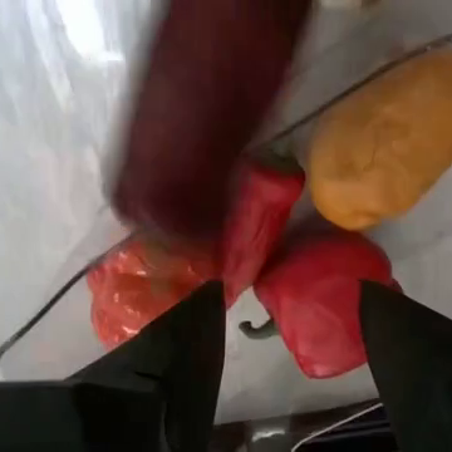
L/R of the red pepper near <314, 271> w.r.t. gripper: right
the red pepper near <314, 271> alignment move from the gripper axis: right: 2.1 cm, down: 3.9 cm
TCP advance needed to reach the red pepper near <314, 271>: 9.8 cm
